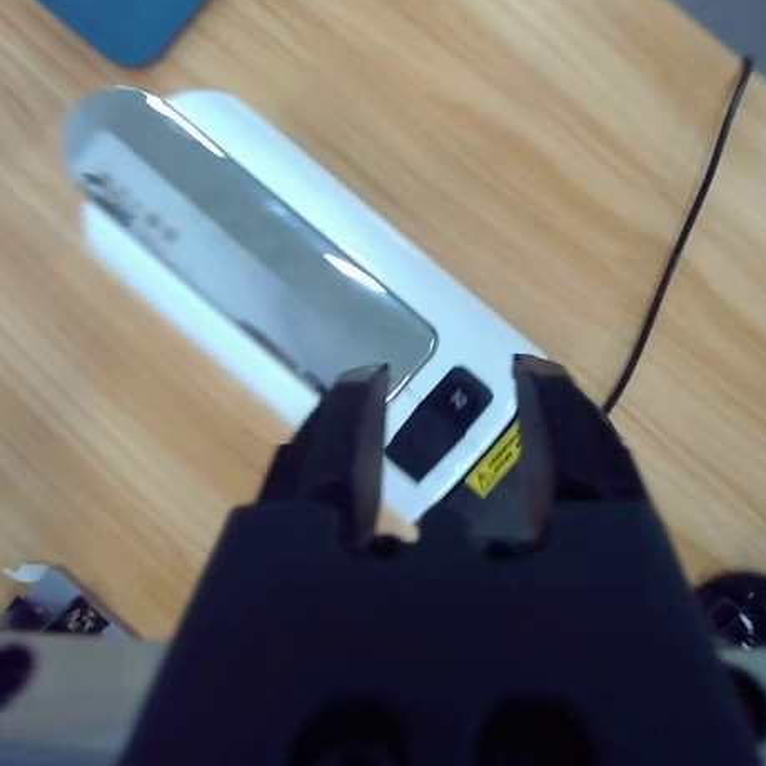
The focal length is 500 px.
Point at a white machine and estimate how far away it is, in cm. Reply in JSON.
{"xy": [211, 214], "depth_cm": 19.4}
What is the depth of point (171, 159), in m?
0.193
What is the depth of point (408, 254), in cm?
20.2
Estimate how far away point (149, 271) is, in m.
0.202
